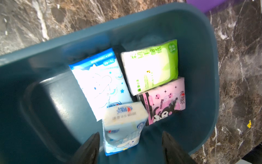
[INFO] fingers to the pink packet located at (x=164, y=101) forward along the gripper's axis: 4 cm
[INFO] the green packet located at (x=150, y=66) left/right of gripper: Right
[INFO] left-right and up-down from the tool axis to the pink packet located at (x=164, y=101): 5 cm to the right and 1 cm up
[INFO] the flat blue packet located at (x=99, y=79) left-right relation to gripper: Left
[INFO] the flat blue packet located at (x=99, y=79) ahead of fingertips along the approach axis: 4 cm
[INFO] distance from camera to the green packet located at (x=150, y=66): 11 cm
